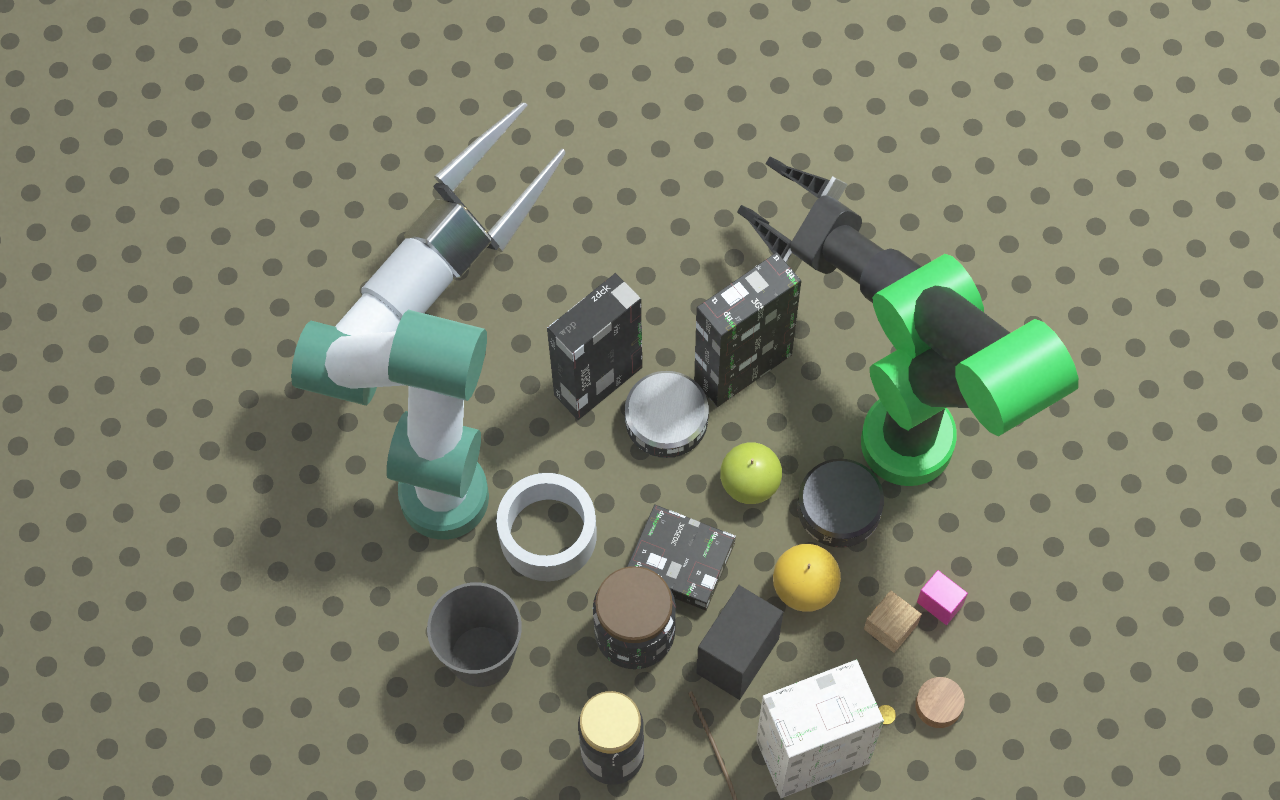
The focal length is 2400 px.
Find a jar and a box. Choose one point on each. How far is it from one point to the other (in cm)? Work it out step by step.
Jar: at (634, 617), depth ≈ 227.9 cm
Box: at (739, 642), depth ≈ 227.3 cm
Gap across the image ≈ 10.2 cm
Depth gap = 227.9 − 227.3 = 0.6 cm
Straight-line distance = √(gap across the image² + depth gap²) = √(10.2² + 0.6²) = 10.2 cm
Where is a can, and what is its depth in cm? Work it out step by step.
Pixel: (840, 503)
Opposite edges: (829, 545), (851, 460)
Size in pixels = √((851 − 829)² + (545 − 460)²) = 88 px
Physical size ≈ 9.0 cm
Distance = focal length × physical size / size in pixels = 2400 × 9.0 / 88 = 245.5 cm
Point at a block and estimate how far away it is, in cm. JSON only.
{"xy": [942, 597], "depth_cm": 234.4}
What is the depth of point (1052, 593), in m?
2.387
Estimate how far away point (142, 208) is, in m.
2.557
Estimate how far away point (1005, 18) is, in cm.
263.7
